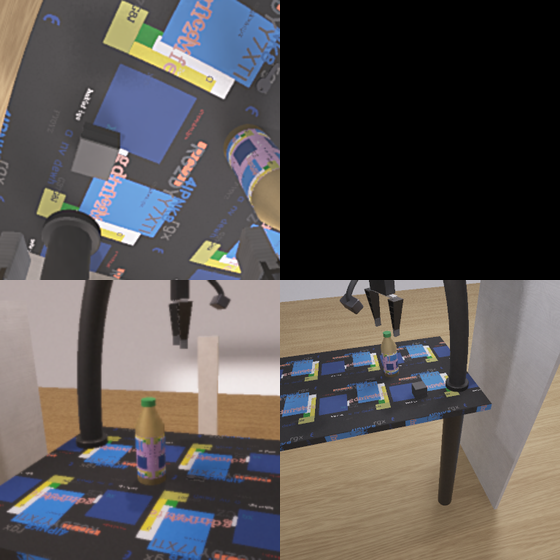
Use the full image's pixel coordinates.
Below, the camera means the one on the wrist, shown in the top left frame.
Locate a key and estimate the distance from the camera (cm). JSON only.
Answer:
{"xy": [266, 80], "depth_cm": 35.5}

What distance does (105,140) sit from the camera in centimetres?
34.8

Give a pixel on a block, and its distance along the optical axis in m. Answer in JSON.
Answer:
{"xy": [97, 152], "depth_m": 0.340}

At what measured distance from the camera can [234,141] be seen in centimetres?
37.0

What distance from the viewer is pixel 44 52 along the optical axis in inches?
13.01

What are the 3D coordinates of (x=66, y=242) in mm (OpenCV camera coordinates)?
(-98, 134, 387)

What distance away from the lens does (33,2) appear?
1103mm

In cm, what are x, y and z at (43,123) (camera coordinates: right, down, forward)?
(-11.8, -2.1, 36.9)

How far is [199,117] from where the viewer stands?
0.377 metres

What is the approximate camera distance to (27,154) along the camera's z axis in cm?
38.7

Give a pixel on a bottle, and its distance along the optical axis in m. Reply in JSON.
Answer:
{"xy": [272, 185], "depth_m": 0.276}

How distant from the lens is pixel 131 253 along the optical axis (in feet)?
1.566

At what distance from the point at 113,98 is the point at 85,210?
0.172 meters

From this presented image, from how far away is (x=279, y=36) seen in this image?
333 mm
